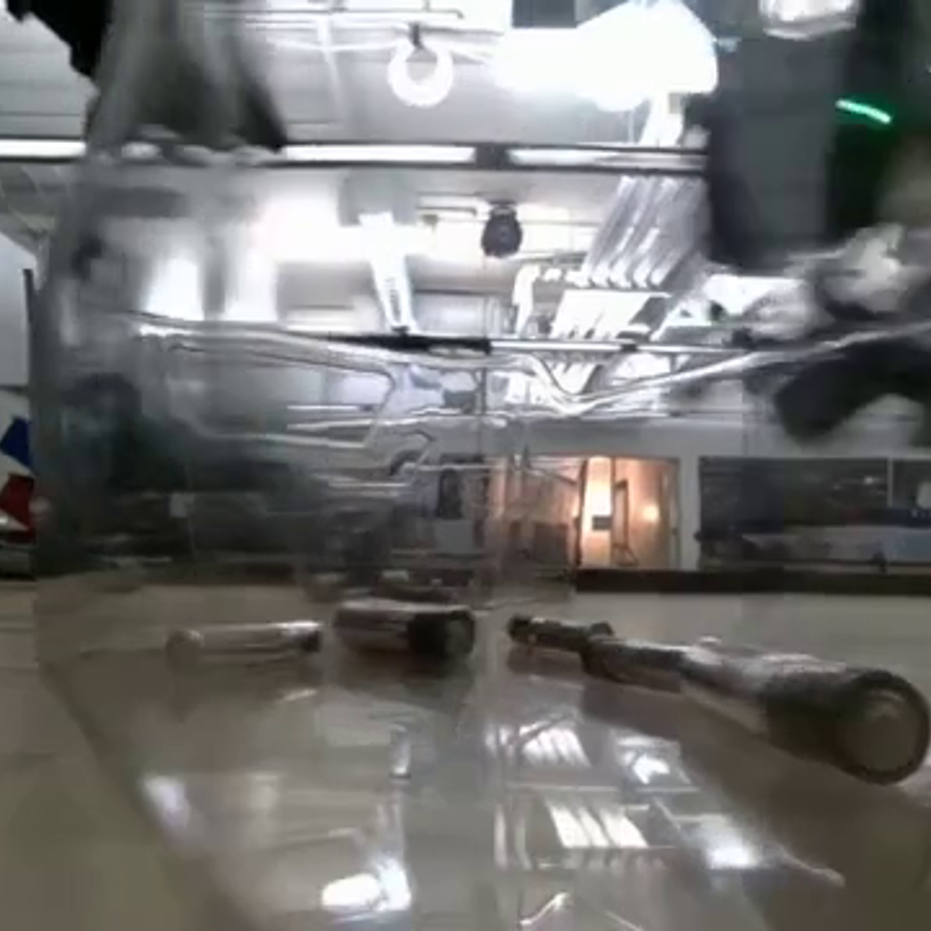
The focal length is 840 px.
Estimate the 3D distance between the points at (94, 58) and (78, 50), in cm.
1.5
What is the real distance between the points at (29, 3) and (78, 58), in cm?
3.2
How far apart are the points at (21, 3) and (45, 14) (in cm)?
1.7
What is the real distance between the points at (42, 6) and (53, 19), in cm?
0.7
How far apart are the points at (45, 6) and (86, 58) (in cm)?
2.9
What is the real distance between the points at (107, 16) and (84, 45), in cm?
2.0
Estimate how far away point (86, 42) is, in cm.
44.4
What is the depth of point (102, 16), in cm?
43.7
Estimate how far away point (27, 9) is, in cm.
44.7
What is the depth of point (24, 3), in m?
0.444
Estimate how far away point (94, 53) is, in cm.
46.9
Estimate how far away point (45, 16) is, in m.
0.443
